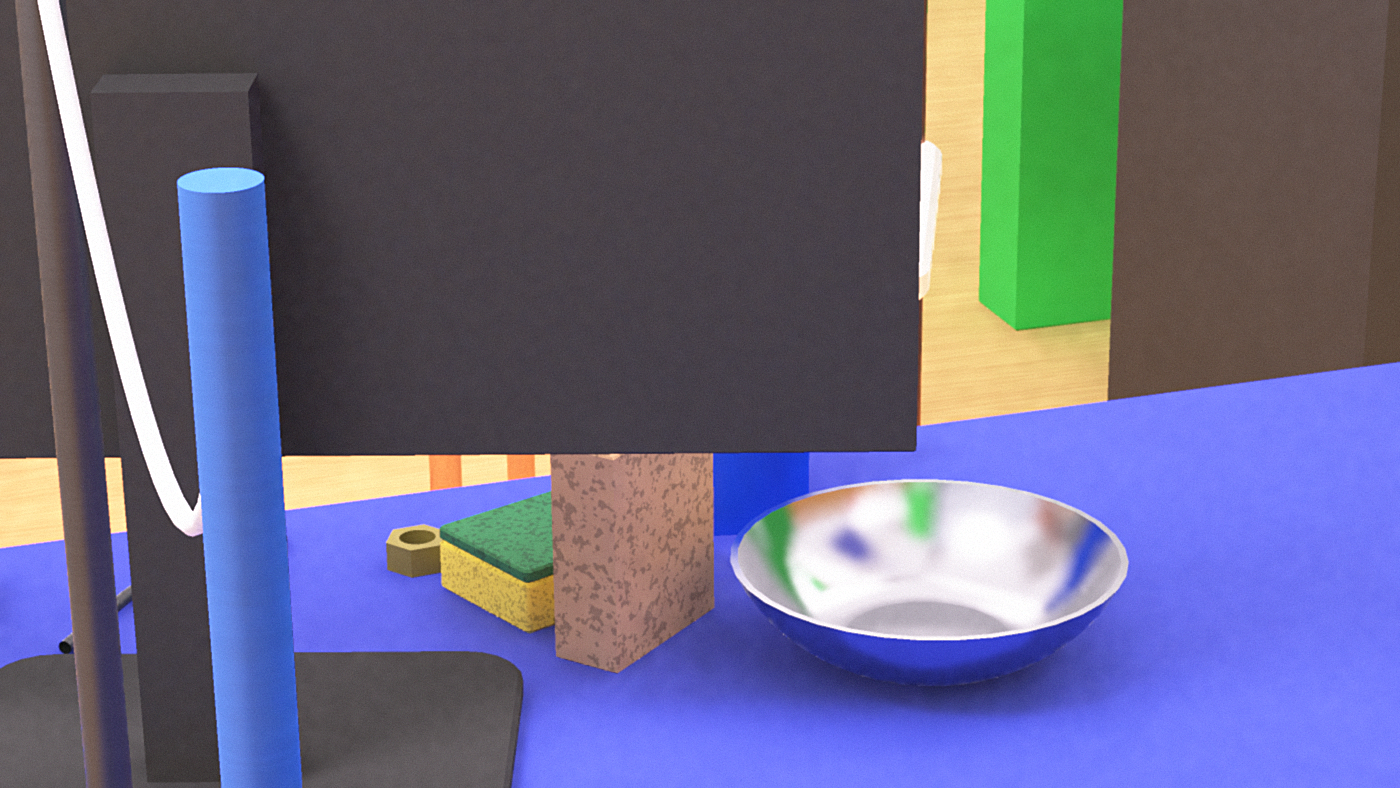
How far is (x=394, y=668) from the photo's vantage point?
4.119 feet

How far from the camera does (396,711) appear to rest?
121.9cm

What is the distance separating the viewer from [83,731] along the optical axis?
956 mm

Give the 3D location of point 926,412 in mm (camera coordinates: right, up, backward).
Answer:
(258, -21, -3491)

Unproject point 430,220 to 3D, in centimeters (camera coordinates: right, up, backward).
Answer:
(-9.8, 6.3, -111.3)

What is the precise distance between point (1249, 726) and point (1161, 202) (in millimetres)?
2015

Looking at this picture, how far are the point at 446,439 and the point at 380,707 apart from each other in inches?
5.42

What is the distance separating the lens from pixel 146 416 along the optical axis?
0.837 meters

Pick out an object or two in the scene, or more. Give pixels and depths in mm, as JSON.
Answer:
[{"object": "box", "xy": [629, 552], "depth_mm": 1260}]

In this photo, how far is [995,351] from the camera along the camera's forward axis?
12.066 ft

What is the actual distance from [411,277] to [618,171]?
86 millimetres

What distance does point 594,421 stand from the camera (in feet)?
3.742

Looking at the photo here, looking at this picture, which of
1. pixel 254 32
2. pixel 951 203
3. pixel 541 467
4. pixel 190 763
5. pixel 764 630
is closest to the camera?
pixel 254 32

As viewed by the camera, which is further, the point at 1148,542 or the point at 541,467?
the point at 541,467

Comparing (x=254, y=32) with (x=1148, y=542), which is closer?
(x=254, y=32)

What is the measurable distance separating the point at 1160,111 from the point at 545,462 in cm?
76.6

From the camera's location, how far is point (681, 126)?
1100mm

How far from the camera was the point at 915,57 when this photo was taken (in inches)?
42.94
